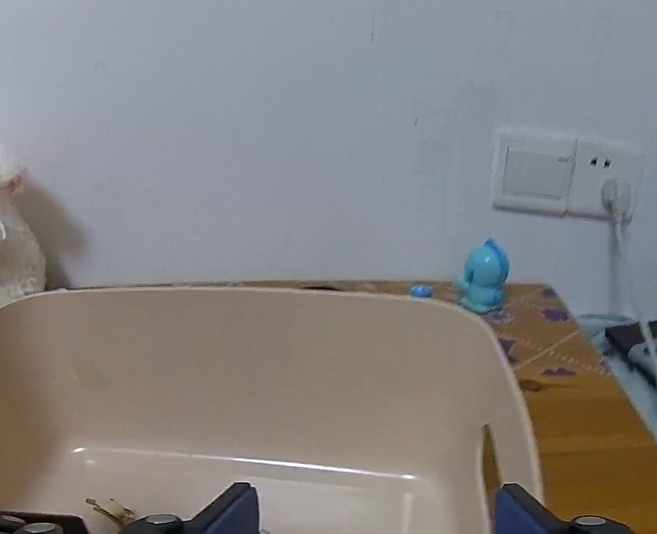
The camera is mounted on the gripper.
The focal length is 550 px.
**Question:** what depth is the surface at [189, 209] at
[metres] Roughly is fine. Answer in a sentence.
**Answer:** It's 0.60 meters away.

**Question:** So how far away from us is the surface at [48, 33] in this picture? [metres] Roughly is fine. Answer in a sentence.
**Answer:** The depth is 0.53 meters.

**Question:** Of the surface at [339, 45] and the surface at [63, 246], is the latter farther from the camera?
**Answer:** Yes

